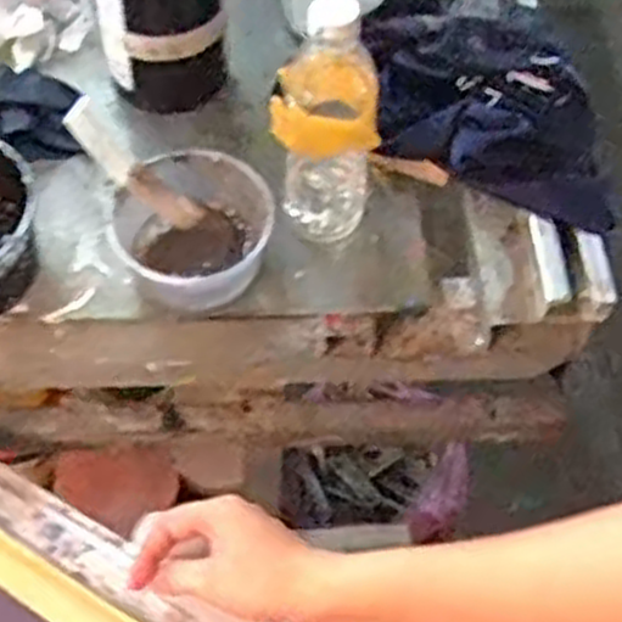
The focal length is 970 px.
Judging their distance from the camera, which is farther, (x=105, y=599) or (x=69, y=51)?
(x=69, y=51)

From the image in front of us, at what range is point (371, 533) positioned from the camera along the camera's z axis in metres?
1.05

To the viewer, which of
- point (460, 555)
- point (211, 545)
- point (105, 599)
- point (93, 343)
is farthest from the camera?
point (93, 343)

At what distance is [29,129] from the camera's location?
0.74 m

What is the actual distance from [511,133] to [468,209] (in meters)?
0.08

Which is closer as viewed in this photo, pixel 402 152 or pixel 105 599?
pixel 105 599

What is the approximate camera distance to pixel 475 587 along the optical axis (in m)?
0.52

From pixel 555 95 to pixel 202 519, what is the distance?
411 mm

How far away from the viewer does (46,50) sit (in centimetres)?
82.4

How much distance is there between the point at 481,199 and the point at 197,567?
35.4 cm

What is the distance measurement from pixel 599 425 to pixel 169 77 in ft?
3.31

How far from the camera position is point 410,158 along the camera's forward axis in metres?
0.77

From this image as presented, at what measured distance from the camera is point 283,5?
0.83 meters

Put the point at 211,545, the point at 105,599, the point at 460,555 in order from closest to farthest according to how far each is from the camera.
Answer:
the point at 460,555, the point at 211,545, the point at 105,599

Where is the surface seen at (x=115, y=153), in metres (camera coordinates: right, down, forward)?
(-0.137, -0.110, 0.669)

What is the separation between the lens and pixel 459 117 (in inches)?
29.84

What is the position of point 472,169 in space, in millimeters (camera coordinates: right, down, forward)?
(126, -110, 753)

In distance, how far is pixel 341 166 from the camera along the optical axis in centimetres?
74.5

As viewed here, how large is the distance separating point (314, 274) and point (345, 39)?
8.07 inches

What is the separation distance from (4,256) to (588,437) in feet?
3.58

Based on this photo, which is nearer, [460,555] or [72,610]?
[460,555]

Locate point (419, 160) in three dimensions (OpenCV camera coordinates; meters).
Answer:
(0.086, -0.120, 0.769)

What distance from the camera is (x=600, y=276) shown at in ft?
2.33
